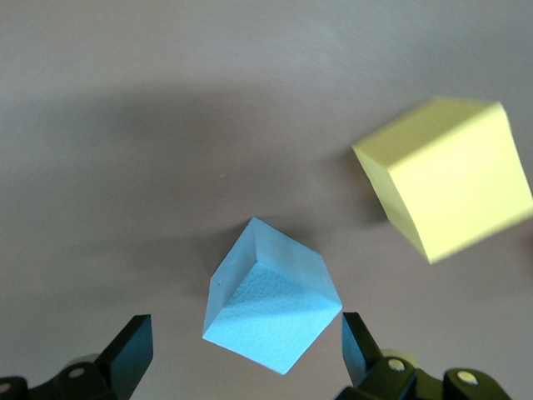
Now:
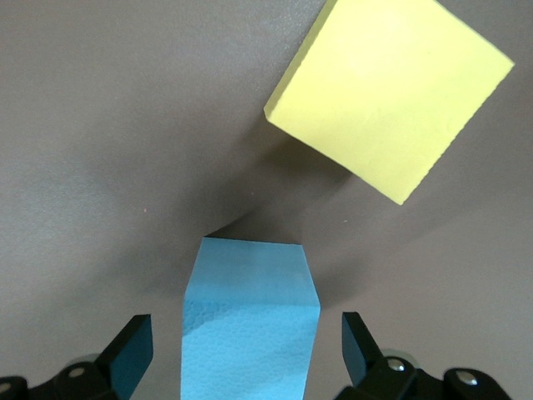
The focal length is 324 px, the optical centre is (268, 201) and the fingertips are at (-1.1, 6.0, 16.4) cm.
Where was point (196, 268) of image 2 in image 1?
[256, 240]
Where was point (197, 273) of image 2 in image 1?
[260, 245]
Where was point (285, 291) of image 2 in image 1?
[319, 284]
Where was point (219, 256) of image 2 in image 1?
[269, 237]
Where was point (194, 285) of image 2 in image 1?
[260, 254]
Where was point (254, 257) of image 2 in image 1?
[292, 249]
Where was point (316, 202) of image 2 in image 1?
[348, 229]
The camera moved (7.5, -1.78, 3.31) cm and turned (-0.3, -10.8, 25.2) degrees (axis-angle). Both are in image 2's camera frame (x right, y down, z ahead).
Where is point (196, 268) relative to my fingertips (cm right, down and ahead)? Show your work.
Match in image 1: (256, 240)
Lens distortion: small
With the camera's turn undone = (256, 240) rotated by (0.3, 10.8, -25.2) degrees = (333, 227)
Shift in x = 333 - 196 = 137 px
Pixels from centre = 333 - 268 = 65 px
Depth = (focal length * move right - pixels from centre * move ahead) / shift = (324 * 7.5 - 65 * 3.31) / 137 = (2430 - 215.15) / 137 = 2214.85 / 137 = 16.2 cm
Right of the camera = (x - centre x) * depth / focal length = (196 - 268) * 16.2 / 324 = -3.6 cm
Down from the camera = (y - centre y) * depth / focal length = (268 - 201) * 16.2 / 324 = 3.3 cm
Offset = (right, down, depth) - fingertips = (-3.6, 3.3, 16.2) - (-1.1, 6.0, 16.4) = (-2.5, -2.7, -0.2) cm
Between the fingers? no
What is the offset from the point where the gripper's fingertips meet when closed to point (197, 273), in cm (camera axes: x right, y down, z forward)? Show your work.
Match in image 1: (260, 245)
Lens distortion: small
With the camera's turn undone = (260, 245) rotated by (0.3, 10.8, -25.2) degrees = (339, 230)
Shift in x = 339 - 197 = 142 px
Pixels from centre = 339 - 268 = 71 px
Depth = (focal length * move right - pixels from centre * move ahead) / shift = (324 * 7.5 - 71 * 3.31) / 142 = (2430 - 235.01) / 142 = 2194.99 / 142 = 15.5 cm
Right of the camera = (x - centre x) * depth / focal length = (197 - 268) * 15.5 / 324 = -3.4 cm
Down from the camera = (y - centre y) * depth / focal length = (273 - 201) * 15.5 / 324 = 3.4 cm
Offset = (right, down, depth) - fingertips = (-3.4, 3.4, 15.5) - (-1.1, 6.0, 16.4) = (-2.3, -2.6, -0.9) cm
Between the fingers? no
